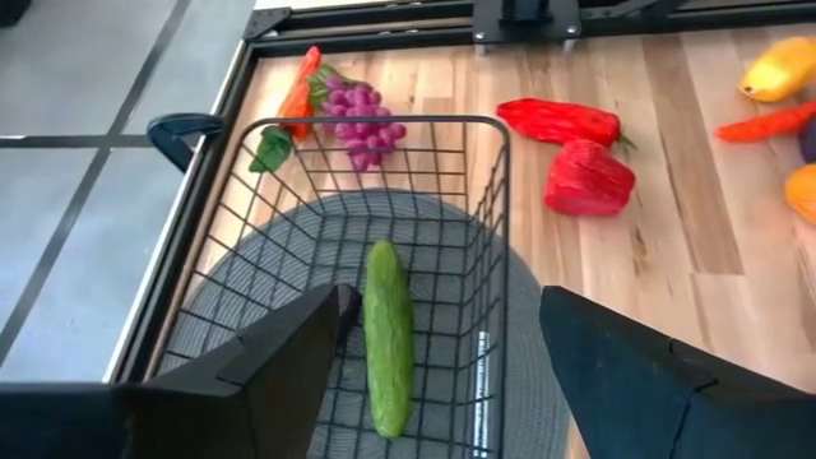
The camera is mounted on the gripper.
### Report the 3D vector pointing from the gripper's fingertips to the cucumber. Axes: x right, y down, z forward. Units: cm.
[-3.0, 3.5, 23.6]

